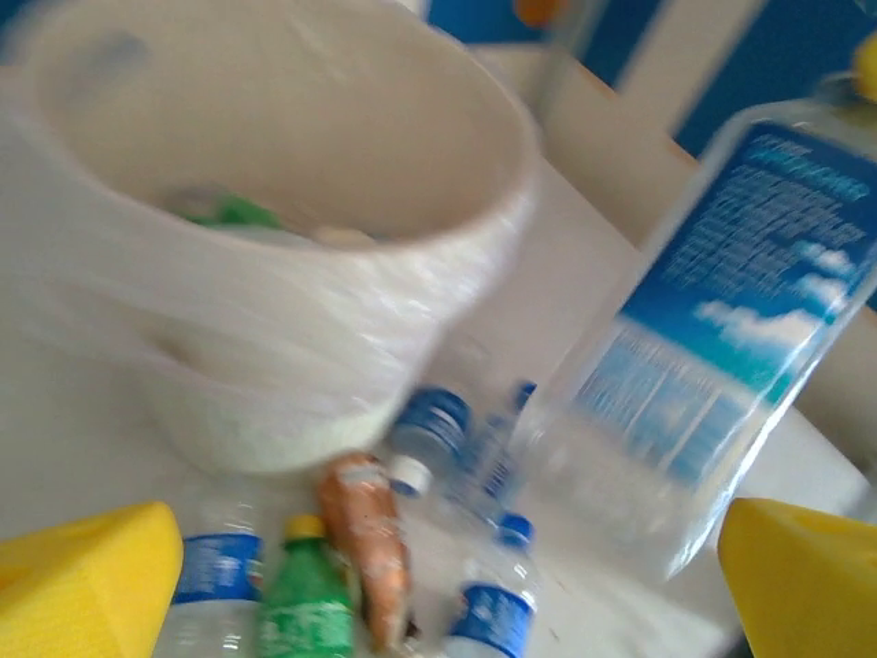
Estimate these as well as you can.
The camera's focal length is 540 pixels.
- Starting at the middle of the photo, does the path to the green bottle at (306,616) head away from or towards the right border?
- away from
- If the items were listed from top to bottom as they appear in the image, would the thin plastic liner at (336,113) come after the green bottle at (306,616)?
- no
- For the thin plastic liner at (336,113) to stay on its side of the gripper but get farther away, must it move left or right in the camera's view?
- left
